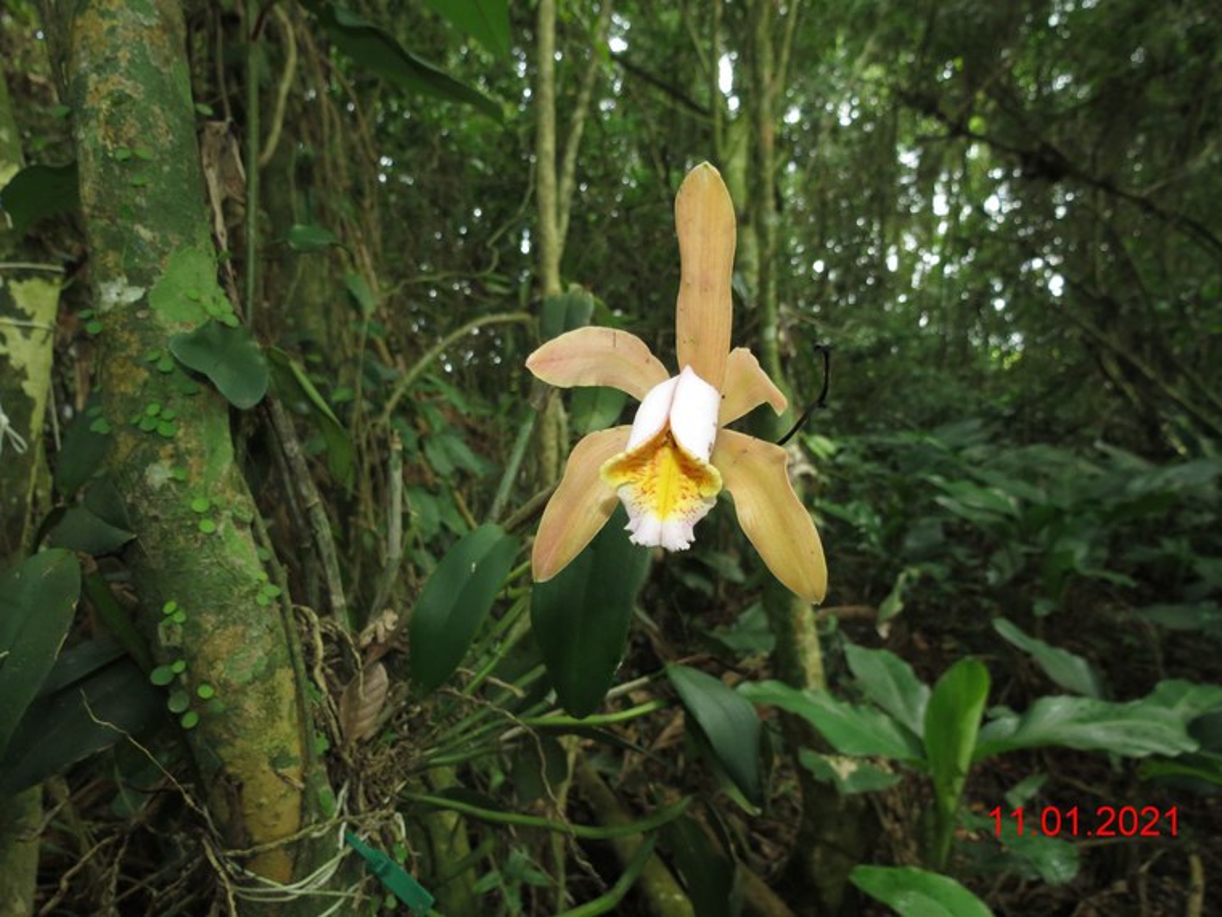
The tan orchid petal located at (x=705, y=274) has a depth from the camera of 21.1 cm.
Along its longest axis, the tan orchid petal located at (x=705, y=274) measures 5.3 cm.
In reality, the orchid flower is 6.1 cm wide.
Width-wise, the tan orchid petal located at (x=705, y=274) comes in at 1.2 cm.
